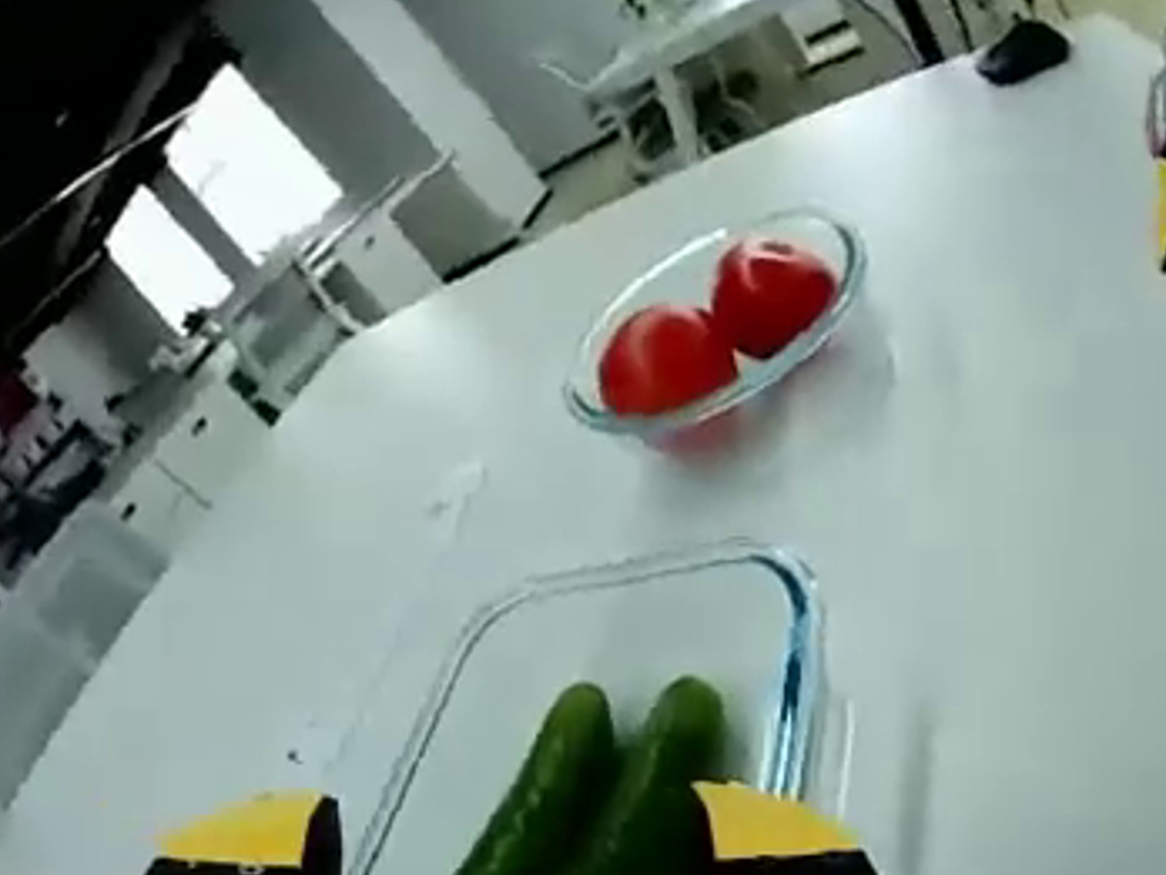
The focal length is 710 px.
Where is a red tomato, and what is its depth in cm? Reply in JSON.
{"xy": [665, 357], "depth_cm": 32.3}
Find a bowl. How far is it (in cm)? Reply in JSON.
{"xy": [678, 279], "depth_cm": 42.3}
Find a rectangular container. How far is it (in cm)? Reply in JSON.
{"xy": [732, 615], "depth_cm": 26.8}
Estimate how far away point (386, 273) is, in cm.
294.0
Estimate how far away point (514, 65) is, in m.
4.451
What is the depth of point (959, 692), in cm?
18.0
